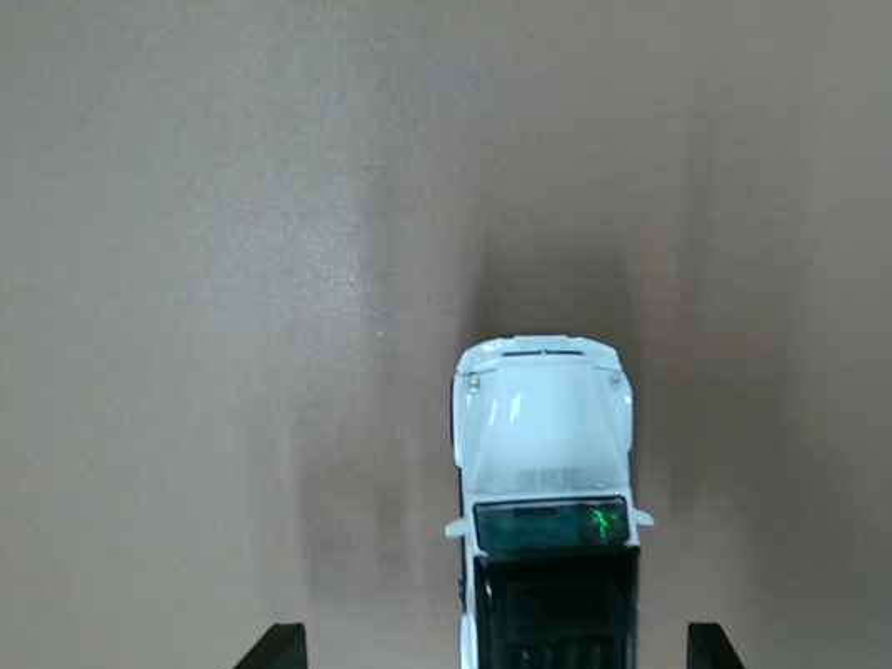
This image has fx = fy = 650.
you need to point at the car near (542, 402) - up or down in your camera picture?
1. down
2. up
2.
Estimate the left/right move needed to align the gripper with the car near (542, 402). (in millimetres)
right: 11 millimeters
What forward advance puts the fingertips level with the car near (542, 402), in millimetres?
13 millimeters
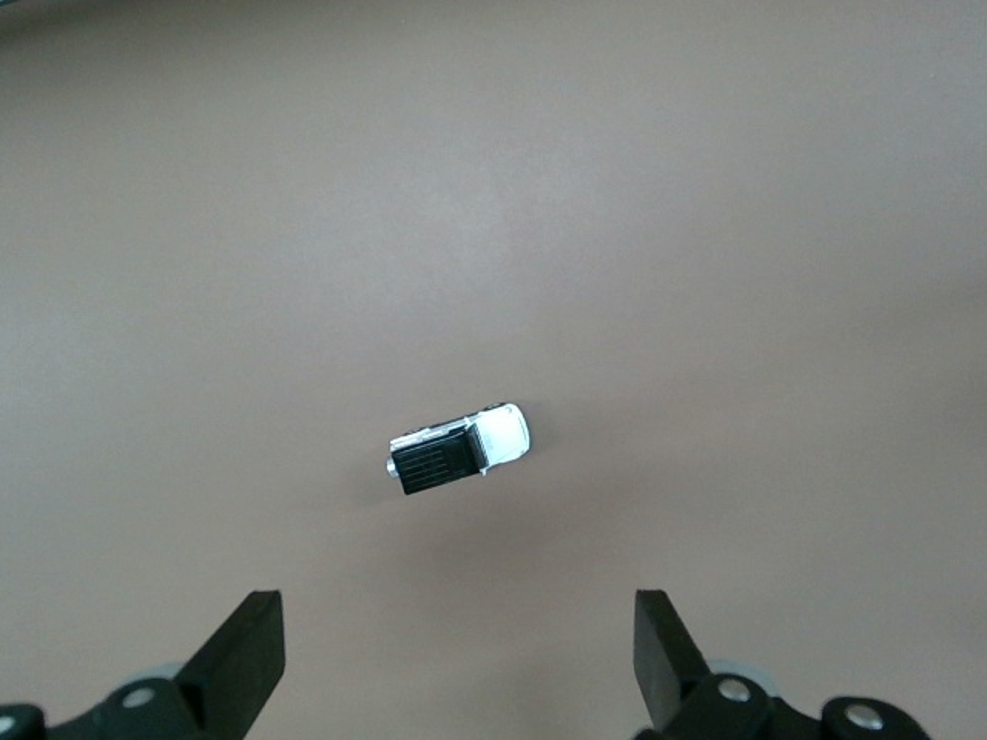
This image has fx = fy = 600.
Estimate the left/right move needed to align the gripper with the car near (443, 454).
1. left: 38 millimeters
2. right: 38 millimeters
1.
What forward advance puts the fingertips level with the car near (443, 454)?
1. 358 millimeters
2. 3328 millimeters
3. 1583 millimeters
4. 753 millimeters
1.
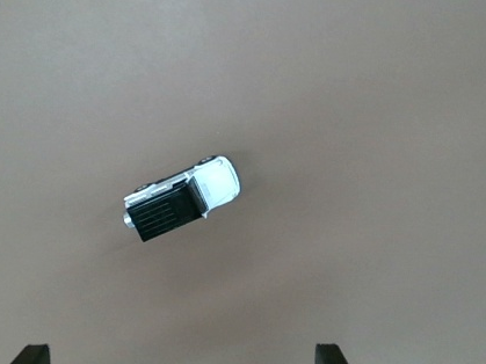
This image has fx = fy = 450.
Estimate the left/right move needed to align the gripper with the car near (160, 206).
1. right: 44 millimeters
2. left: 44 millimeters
2.
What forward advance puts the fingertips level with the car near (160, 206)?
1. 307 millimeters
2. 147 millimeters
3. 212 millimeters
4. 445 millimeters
1.
